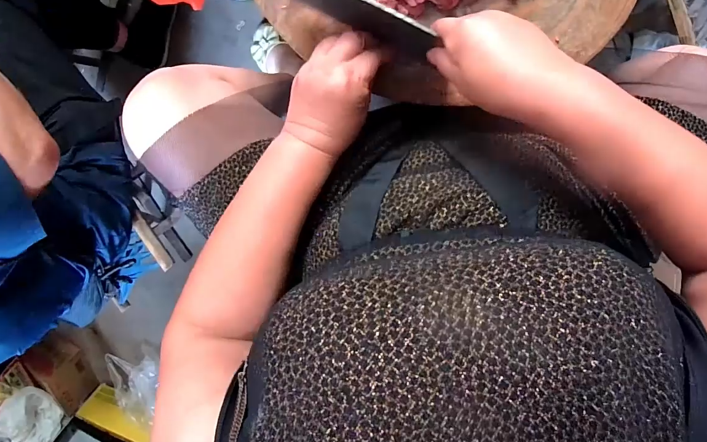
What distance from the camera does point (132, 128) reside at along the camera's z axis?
1.118 ft

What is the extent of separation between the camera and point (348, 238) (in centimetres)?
30.1

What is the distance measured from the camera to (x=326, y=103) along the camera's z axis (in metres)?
0.311

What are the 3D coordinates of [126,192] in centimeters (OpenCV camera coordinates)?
(-39.3, -3.4, 56.4)

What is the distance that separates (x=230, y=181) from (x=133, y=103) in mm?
139

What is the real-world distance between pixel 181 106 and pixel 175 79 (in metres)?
0.041

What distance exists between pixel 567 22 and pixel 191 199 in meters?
0.429

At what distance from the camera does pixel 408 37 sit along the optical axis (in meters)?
0.339

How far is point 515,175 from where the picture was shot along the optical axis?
0.292 meters

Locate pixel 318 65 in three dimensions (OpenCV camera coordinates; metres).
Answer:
(-0.033, -0.132, 0.305)

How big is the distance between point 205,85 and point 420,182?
0.239 m

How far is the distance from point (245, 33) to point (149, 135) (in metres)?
0.521

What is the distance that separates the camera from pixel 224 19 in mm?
725

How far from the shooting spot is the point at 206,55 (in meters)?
0.747

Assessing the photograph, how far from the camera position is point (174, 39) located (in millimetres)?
757

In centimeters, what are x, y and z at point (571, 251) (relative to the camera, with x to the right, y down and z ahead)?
(12.1, 2.0, 18.7)

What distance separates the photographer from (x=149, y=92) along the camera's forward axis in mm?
335

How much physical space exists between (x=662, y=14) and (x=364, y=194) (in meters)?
0.754
